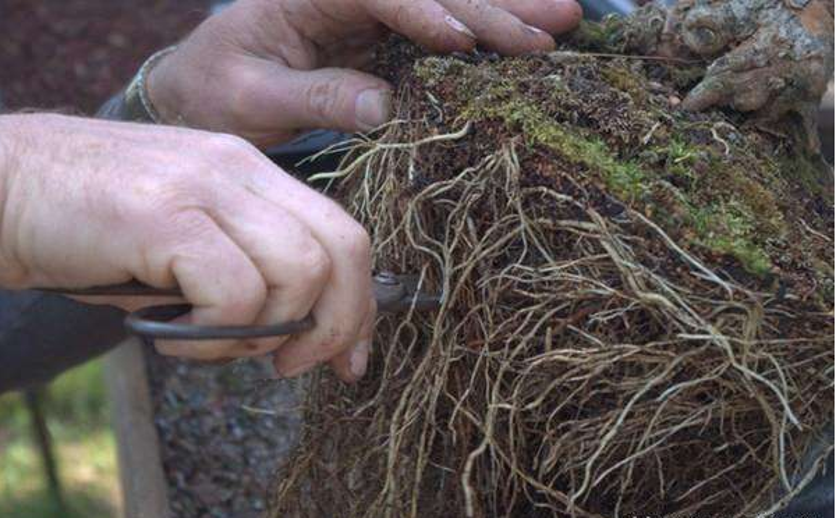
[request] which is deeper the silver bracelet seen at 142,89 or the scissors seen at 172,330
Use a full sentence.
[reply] Of the pair the silver bracelet seen at 142,89 and the scissors seen at 172,330, the one farther out is the silver bracelet.
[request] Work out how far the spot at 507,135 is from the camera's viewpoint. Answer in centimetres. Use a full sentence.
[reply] The spot at 507,135 sits 82.0 cm from the camera.
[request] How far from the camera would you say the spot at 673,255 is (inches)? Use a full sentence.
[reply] The spot at 673,255 sits 30.7 in from the camera.
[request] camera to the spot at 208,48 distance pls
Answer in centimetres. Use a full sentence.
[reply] From the viewpoint of this photo, the spot at 208,48 is 105.5 cm away.
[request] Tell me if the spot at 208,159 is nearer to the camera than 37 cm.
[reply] no
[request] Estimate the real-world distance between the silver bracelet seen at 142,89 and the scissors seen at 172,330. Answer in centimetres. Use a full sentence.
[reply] A straight line from the silver bracelet seen at 142,89 to the scissors seen at 172,330 would be 39.9 cm long.
